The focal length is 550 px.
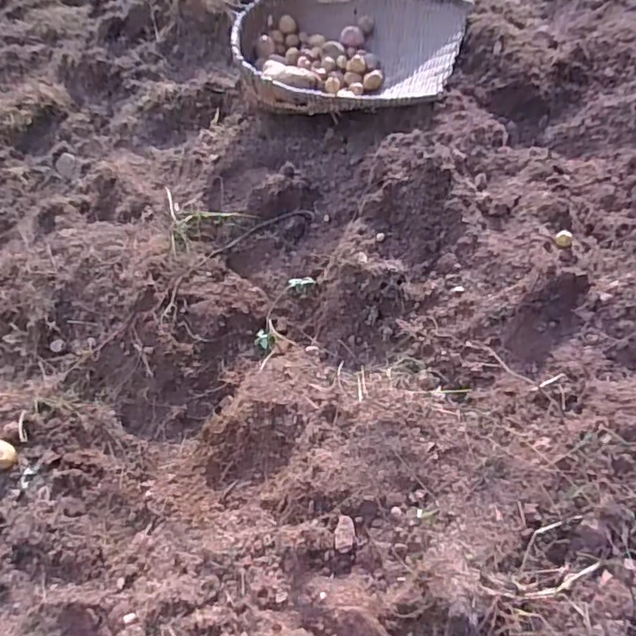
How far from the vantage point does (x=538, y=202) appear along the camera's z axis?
1.205 m

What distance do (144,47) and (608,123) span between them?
59.21 inches

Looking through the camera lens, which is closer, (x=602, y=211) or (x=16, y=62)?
(x=602, y=211)

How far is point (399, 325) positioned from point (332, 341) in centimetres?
16.7

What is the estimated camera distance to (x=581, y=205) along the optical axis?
4.021 ft

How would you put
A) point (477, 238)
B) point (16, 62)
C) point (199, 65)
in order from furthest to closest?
1. point (16, 62)
2. point (199, 65)
3. point (477, 238)

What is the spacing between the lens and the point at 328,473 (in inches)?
37.88

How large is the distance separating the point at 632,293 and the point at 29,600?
4.300 ft

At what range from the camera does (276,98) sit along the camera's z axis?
1.522 m

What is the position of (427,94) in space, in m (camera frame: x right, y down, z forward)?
(0.270, -0.540, 1.430)

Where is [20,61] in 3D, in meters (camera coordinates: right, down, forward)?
(-1.110, -0.940, 2.180)

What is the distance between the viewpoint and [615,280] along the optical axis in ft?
3.516

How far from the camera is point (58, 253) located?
4.887 feet

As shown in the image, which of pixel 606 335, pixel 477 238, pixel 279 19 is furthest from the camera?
pixel 279 19

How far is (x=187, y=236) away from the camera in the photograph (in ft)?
4.672

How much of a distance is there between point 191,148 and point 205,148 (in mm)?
51

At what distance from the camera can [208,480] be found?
1.152 meters

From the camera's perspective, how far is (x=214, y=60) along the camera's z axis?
1.918m

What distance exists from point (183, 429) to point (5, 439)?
0.399m

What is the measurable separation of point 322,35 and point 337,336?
1.006 meters

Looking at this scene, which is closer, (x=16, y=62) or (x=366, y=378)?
(x=366, y=378)

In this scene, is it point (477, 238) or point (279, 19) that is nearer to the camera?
point (477, 238)

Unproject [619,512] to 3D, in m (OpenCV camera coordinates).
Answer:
(0.469, 0.304, 0.832)
